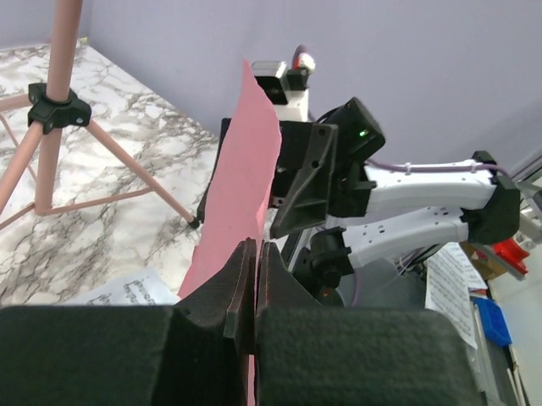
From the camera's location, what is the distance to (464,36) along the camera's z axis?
2.030ft

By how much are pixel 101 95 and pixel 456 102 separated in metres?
0.77

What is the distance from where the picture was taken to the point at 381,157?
0.79 m

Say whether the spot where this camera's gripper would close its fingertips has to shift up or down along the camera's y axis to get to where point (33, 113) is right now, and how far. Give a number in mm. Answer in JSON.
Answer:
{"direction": "up", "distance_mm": 111}

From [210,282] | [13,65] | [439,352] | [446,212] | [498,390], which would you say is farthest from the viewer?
[498,390]

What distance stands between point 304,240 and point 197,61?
1.677 feet

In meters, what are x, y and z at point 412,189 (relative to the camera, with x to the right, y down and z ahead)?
(0.197, -0.024, 0.468)

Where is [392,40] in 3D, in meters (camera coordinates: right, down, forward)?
(0.238, -0.336, 0.661)

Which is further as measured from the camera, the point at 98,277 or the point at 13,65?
the point at 13,65

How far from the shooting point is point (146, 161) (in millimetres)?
679

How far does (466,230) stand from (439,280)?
1.425ft

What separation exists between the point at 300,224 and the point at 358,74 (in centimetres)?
52.0

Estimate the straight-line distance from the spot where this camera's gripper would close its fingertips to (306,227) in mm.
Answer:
186

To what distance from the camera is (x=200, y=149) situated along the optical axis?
0.80 meters

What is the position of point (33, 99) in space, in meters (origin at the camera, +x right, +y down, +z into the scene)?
(-0.246, -0.110, 0.335)

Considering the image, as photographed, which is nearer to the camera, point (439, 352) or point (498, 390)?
point (439, 352)

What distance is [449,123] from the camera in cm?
70.9

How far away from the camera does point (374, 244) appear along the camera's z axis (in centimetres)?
55.4

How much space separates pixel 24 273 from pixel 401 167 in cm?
53.8

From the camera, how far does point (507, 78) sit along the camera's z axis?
0.63 meters

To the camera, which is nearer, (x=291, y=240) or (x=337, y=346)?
(x=337, y=346)

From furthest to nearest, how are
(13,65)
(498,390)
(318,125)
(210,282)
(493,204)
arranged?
(498,390) → (13,65) → (493,204) → (318,125) → (210,282)

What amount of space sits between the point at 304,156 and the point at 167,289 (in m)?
0.33

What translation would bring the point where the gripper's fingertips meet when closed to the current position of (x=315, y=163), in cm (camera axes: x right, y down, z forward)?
(4.7, -6.1, 17.6)

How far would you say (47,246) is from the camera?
18.49 inches

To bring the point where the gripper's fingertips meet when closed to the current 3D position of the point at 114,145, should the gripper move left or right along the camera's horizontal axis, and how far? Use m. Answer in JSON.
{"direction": "left", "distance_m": 0.193}

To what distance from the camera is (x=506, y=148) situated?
70.0 cm
